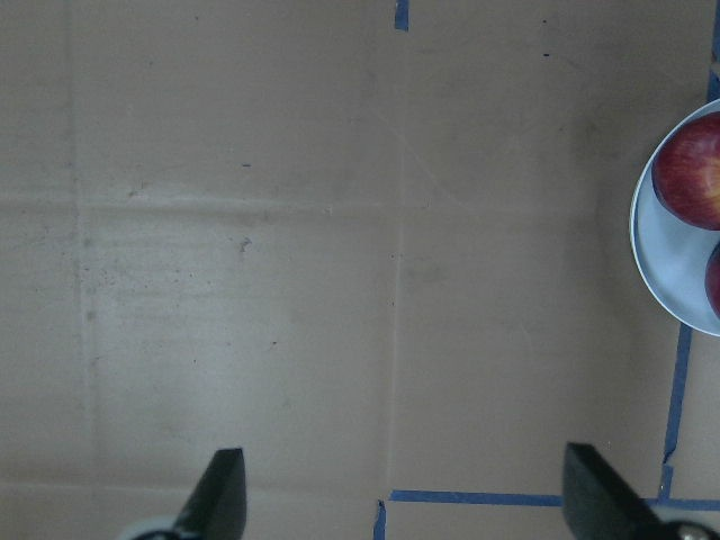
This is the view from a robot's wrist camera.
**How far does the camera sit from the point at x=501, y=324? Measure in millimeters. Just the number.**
415

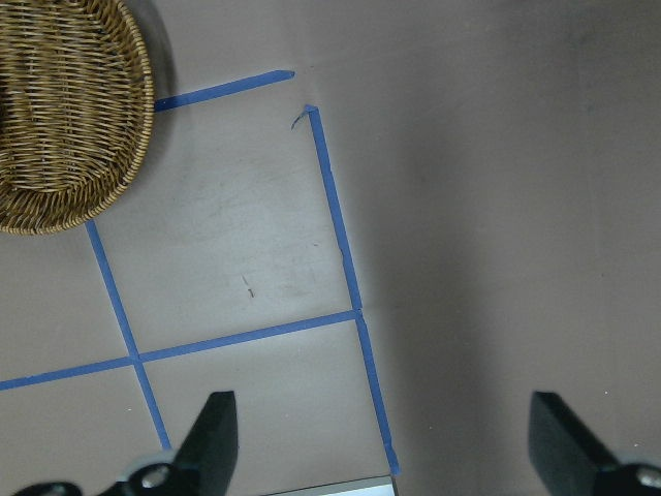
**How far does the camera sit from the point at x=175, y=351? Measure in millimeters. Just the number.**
500

